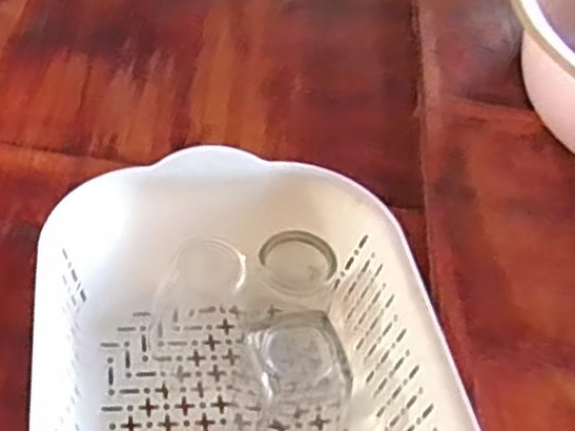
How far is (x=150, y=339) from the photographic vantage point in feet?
1.710

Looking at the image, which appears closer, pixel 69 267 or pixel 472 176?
pixel 69 267

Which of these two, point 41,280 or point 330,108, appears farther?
point 330,108

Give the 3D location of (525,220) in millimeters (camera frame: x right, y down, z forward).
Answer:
(176, 2, 622)

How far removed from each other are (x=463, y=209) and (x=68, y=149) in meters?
0.327

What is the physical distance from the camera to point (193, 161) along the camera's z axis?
49.8cm

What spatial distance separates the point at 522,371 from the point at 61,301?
0.978 feet

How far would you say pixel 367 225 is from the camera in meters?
0.507

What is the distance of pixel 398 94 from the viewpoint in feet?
2.397

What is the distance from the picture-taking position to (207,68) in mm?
731

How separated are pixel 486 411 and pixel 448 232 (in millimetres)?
148

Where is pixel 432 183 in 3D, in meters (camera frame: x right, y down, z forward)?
(0.113, -0.027, 0.644)

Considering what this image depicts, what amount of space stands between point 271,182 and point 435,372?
0.156m

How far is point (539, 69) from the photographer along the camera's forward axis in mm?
666

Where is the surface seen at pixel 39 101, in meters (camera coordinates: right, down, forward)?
(-0.231, -0.106, 0.674)

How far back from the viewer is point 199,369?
51.7cm

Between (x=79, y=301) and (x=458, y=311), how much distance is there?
0.259 metres

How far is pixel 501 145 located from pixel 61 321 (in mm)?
404

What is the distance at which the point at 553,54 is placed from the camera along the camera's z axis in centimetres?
63.2

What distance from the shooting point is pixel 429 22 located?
0.800m

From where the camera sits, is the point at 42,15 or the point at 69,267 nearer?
the point at 69,267

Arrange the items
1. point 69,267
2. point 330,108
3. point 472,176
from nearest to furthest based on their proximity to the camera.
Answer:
point 69,267 → point 472,176 → point 330,108

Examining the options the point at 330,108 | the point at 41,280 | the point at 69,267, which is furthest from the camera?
the point at 330,108
